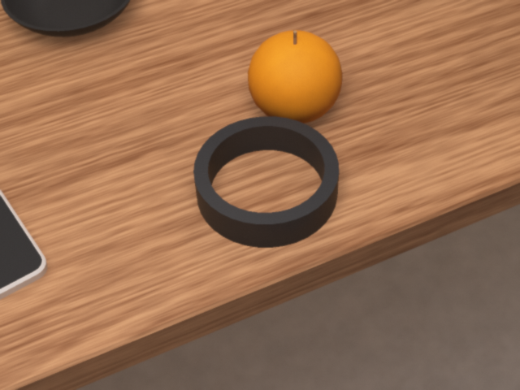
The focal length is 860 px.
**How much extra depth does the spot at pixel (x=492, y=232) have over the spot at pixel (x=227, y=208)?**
114.1 cm

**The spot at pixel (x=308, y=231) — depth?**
54.4 cm

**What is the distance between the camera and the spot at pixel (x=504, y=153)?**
59.1 cm

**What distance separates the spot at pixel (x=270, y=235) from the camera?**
53.4 cm

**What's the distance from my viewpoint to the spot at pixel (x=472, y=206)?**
57.1 cm

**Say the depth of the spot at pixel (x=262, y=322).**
155.9 cm

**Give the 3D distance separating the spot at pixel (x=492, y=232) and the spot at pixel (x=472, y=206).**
115.1 cm

